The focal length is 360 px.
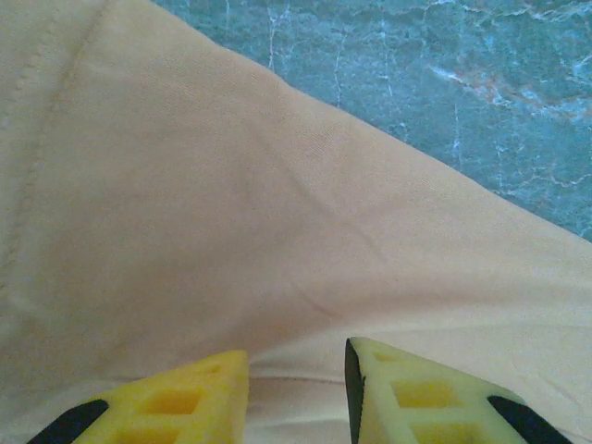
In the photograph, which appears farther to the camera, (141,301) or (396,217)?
(396,217)

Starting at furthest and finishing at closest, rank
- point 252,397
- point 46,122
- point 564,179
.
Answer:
point 564,179, point 252,397, point 46,122

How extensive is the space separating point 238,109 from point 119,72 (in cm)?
3.3

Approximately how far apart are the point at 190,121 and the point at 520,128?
0.406 feet

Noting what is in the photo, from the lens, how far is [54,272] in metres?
0.100

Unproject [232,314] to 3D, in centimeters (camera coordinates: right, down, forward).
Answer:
(-1.9, 3.0, 11.8)

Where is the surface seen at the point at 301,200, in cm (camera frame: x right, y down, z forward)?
(0.3, -0.7, 11.8)

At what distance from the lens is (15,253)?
0.317ft

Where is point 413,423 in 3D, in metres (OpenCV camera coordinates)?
(0.019, 0.031, 0.055)

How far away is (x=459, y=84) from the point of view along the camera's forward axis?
0.422 ft

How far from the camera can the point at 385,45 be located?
0.118 meters

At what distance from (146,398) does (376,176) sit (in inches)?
3.74

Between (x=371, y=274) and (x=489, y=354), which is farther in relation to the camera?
(x=489, y=354)

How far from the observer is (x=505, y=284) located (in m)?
0.150

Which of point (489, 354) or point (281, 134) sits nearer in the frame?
point (281, 134)

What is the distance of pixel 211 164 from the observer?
0.108m

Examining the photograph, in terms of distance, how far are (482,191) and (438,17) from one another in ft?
0.212

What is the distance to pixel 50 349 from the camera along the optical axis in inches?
4.07

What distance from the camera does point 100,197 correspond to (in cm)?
10.0

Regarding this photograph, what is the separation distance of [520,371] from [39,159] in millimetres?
202

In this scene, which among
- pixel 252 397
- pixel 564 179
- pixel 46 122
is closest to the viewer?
pixel 46 122

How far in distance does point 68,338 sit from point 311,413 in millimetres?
86

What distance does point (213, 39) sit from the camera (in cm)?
10.2
